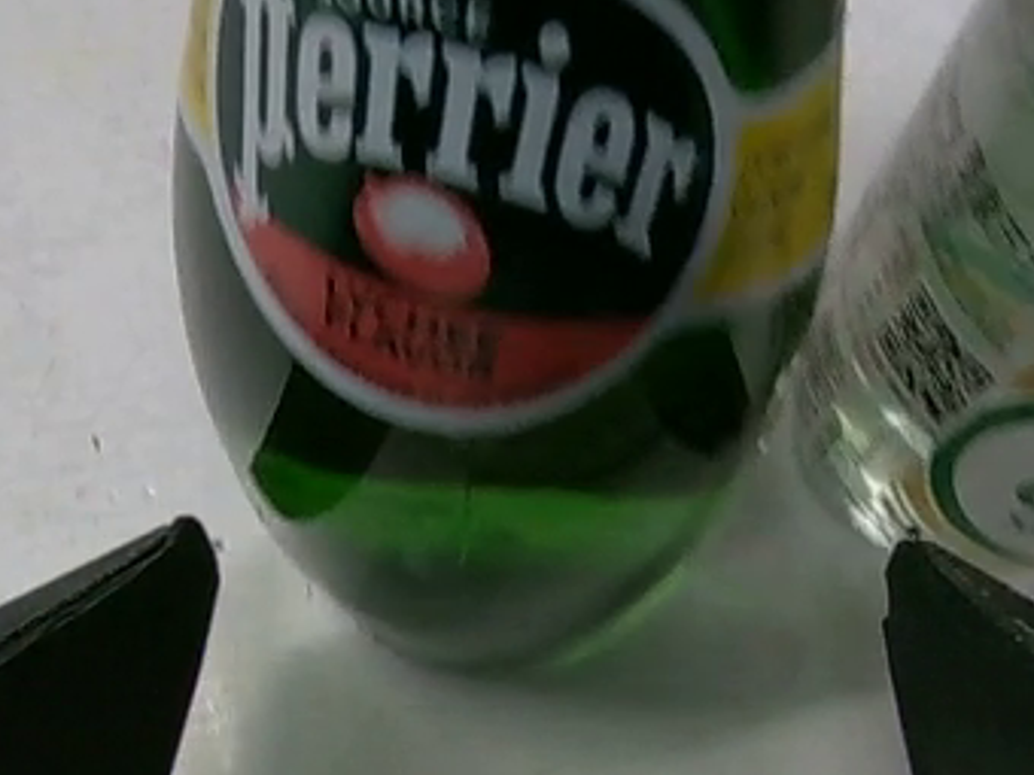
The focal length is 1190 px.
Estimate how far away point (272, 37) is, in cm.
7.7
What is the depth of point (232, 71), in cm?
8.1
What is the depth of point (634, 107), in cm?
7.7
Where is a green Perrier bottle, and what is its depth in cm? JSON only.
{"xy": [512, 107], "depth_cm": 7.6}
